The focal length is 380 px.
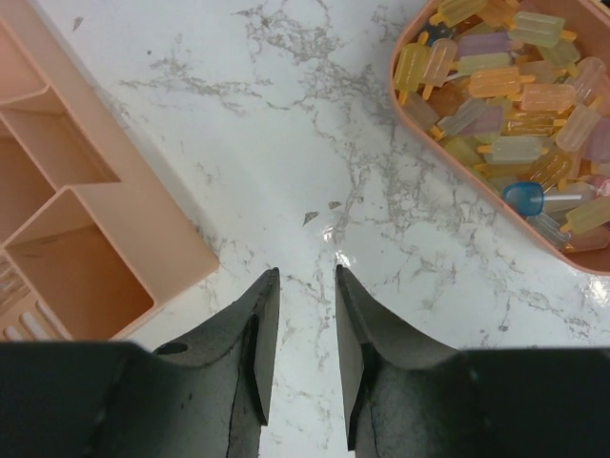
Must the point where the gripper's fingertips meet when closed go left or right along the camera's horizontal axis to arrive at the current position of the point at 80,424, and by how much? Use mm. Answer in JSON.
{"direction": "left", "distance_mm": 17}

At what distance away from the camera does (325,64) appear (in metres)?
0.256

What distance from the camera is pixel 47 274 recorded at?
229 millimetres

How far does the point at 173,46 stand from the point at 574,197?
0.285 meters

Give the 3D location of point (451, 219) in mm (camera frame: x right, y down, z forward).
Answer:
(98, -7, 258)

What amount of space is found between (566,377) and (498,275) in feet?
0.828

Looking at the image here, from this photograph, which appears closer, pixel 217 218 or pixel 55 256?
pixel 55 256

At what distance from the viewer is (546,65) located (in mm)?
211

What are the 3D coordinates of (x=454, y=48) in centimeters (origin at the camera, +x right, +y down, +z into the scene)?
(8.4, -10.6, 21.6)

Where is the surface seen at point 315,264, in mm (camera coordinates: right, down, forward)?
(4, 26, 280)

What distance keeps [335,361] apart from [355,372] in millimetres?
218

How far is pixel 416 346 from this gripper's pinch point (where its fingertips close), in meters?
0.079

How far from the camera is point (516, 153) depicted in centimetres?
22.1

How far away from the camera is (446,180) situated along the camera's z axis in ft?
0.836

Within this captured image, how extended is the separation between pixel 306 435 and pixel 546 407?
0.315 m

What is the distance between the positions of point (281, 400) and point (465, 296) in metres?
0.166

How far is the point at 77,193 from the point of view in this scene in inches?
8.03

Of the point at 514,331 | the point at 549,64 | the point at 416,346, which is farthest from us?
the point at 514,331

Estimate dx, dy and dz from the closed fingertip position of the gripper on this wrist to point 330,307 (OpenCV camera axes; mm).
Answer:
(17, 40, 134)

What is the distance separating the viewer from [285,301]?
288mm

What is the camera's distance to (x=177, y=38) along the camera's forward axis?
26.9cm

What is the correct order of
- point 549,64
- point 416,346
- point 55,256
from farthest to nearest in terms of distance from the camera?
point 55,256 > point 549,64 > point 416,346

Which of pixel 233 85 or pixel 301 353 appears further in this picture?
pixel 301 353

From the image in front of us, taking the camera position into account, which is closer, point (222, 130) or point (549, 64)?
point (549, 64)

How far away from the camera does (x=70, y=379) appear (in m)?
0.032

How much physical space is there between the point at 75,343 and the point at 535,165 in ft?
0.832

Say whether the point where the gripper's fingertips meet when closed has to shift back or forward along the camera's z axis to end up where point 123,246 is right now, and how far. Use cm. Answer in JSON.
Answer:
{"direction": "forward", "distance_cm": 6.0}
